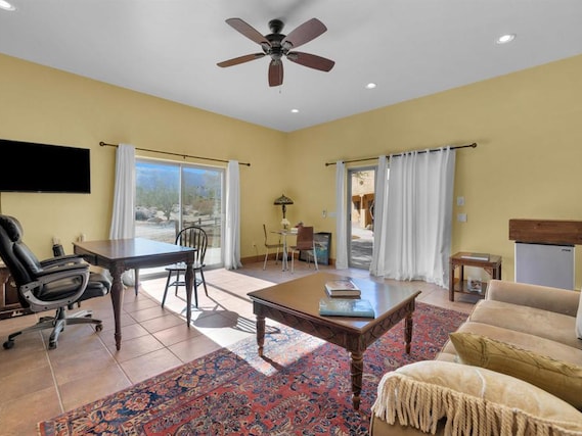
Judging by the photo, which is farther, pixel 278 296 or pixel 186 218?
pixel 186 218

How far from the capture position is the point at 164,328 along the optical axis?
2702mm

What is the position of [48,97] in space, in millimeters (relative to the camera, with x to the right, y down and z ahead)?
(-3073, -1527, 3489)

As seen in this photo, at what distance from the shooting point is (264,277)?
471 cm

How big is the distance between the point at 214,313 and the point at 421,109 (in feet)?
13.9

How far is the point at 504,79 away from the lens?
3.68 m

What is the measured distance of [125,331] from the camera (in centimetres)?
262

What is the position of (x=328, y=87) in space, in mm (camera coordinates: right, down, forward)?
(549, -1907, 4071)

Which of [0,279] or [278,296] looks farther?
[0,279]

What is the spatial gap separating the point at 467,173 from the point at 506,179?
1.51 feet

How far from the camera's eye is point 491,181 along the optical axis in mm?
3834

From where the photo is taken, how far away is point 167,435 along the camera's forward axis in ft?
4.71

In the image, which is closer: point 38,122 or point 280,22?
point 280,22

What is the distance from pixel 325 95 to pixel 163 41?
7.82 feet

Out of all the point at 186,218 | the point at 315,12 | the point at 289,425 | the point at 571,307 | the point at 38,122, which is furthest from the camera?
the point at 186,218

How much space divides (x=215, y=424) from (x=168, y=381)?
0.55m

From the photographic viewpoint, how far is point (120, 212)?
3.98 m

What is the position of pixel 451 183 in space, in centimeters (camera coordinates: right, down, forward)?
(233, -50, 408)

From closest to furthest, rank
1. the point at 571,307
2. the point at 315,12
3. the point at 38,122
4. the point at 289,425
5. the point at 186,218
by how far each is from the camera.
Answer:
the point at 289,425
the point at 571,307
the point at 315,12
the point at 38,122
the point at 186,218

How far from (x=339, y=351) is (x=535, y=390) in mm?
1612

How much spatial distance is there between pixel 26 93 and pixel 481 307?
5241 millimetres

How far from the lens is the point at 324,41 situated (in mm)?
2934

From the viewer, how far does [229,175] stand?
5321 mm
